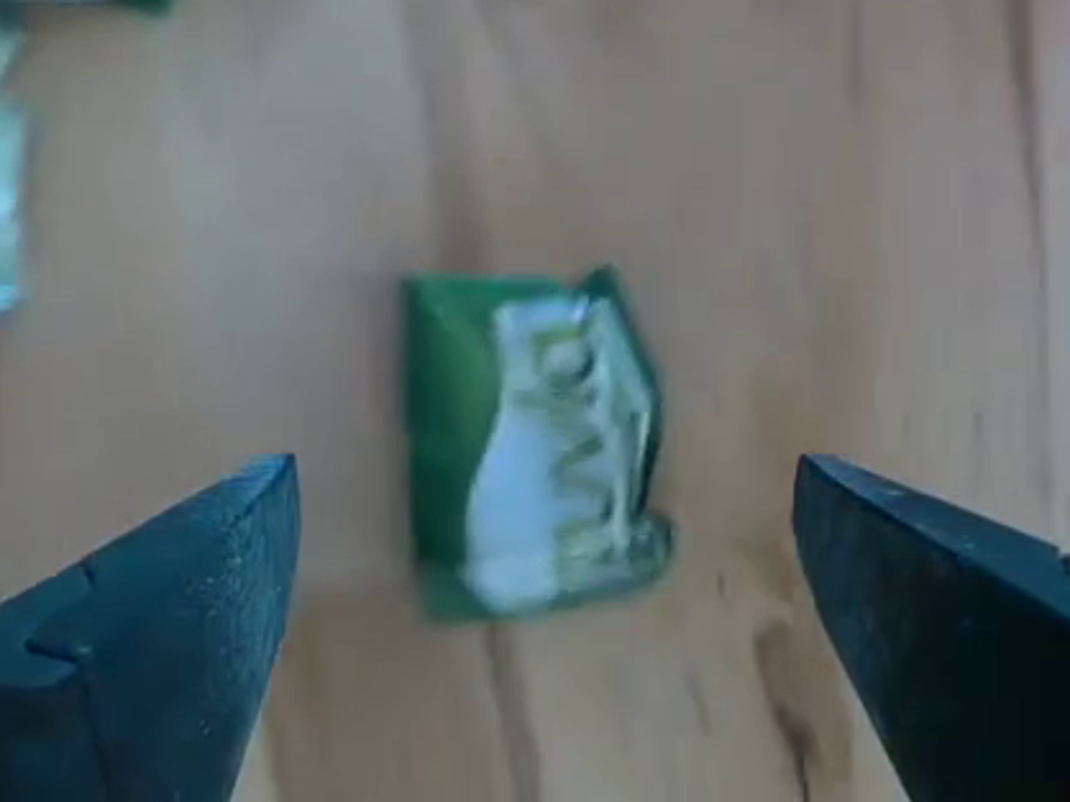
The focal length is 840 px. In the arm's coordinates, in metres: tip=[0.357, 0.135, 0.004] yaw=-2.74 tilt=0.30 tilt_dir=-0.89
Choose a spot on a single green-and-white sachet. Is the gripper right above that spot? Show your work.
Single green-and-white sachet: pixel (533, 447)
Spot straight below the gripper: (558, 476)
Offset right in the image: about -0.004 m
Offset up in the image: about 0.004 m
Image right, in the arm's axes = (cos(yaw), sin(yaw)) = (cos(-2.74), sin(-2.74)) = (-0.920, -0.391)
Image up, in the arm's axes = (-sin(yaw), cos(yaw)) = (0.391, -0.920)
Move = offset right * image right + offset up * image up = -0.004 * (-0.920, -0.391) + 0.004 * (0.391, -0.920) = (0.005, -0.002) m
Goal = tip + move = (0.357, 0.135) + (0.005, -0.002) = (0.362, 0.133) m
Distance to move = sqrt(0.005^2 + (-0.002)^2) = 0.005 m
Lined up (within 0.02 m)? 0.005 < 0.02, so yes
